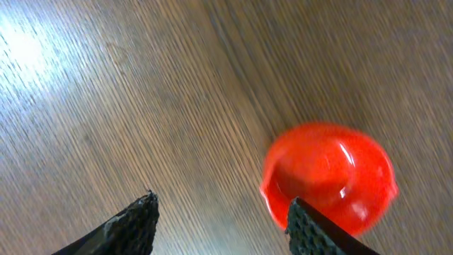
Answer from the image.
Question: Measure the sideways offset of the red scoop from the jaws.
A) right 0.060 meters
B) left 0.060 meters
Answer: A

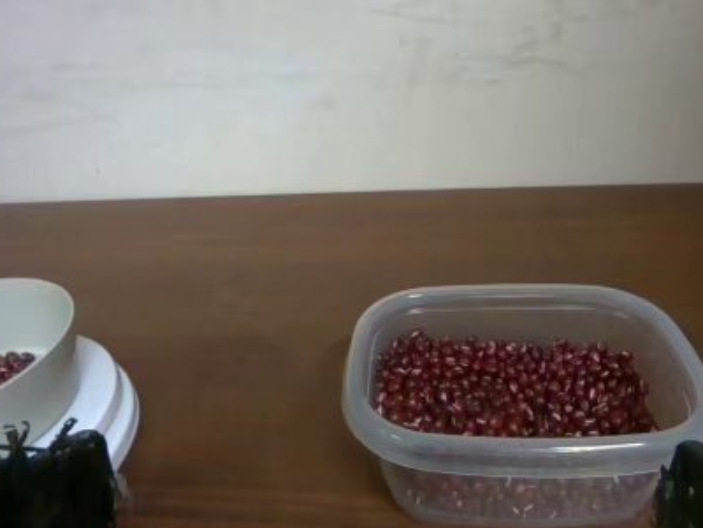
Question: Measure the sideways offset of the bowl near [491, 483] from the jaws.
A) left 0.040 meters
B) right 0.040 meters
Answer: B

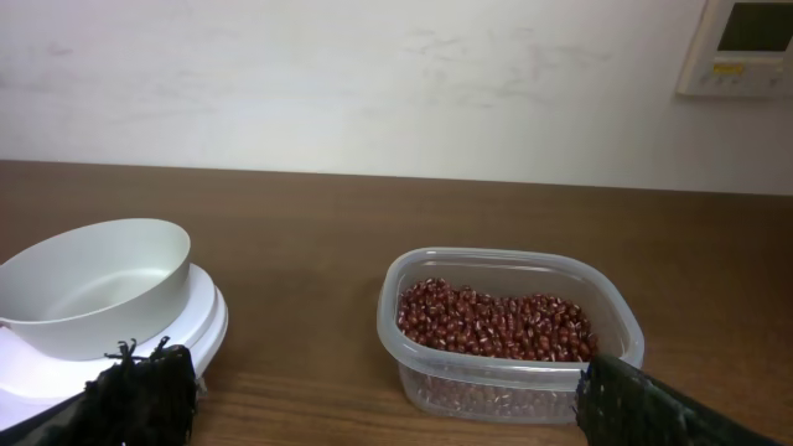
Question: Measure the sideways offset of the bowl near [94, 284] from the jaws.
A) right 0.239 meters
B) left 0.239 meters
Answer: B

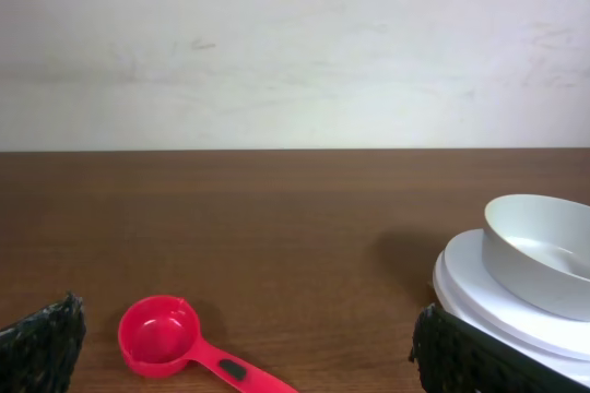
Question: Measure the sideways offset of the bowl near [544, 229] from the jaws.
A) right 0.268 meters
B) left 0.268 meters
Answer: A

